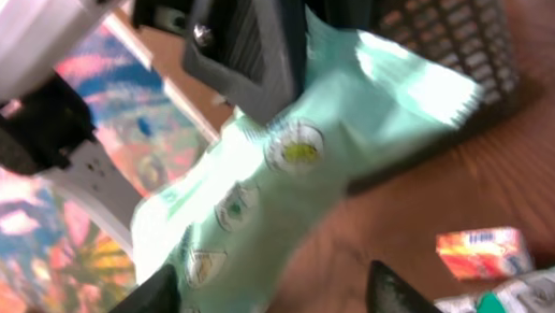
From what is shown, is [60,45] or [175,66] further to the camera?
[175,66]

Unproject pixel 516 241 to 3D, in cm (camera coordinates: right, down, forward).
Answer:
(22.5, 8.0, 33.0)

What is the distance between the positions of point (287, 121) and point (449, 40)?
465 millimetres

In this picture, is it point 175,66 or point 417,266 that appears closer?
point 417,266

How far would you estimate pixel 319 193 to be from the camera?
0.08 meters

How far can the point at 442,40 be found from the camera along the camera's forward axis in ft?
1.52

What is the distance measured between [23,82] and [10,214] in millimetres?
1131

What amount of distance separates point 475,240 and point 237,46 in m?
0.34

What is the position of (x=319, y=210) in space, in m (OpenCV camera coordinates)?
(0.010, 0.014, 0.088)

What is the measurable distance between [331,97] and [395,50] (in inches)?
0.76

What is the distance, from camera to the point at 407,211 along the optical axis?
51.3 centimetres

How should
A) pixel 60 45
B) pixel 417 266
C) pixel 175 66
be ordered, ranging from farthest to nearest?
pixel 175 66, pixel 417 266, pixel 60 45

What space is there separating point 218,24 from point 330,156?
3.07 inches

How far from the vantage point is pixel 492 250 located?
0.34m

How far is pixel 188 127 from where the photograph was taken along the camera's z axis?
3.328ft

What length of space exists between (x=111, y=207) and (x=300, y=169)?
1.236 feet

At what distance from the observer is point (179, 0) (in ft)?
0.47

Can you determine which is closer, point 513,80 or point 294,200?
point 294,200

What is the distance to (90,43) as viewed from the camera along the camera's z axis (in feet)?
2.98

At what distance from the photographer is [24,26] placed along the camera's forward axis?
0.837ft

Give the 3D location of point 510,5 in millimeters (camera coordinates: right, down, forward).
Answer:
(519, -335, 794)

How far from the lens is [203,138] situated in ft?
3.38

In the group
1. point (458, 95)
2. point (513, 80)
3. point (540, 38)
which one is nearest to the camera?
point (458, 95)
